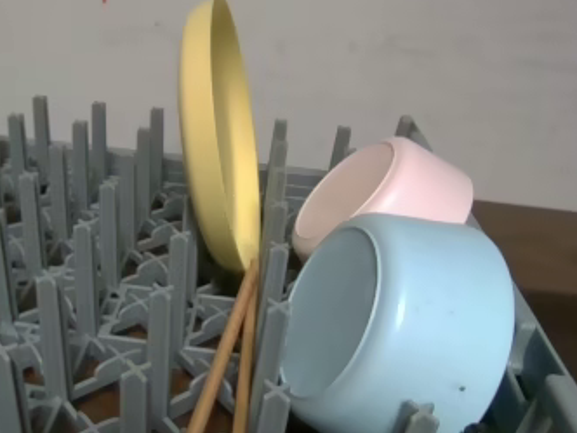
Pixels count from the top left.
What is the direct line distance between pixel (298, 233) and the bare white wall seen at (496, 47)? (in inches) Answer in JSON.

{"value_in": 12.5}

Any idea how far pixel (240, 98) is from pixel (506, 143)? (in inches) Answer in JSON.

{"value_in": 11.6}

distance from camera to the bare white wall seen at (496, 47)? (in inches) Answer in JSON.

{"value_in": 22.5}

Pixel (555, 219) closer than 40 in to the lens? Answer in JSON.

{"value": true}

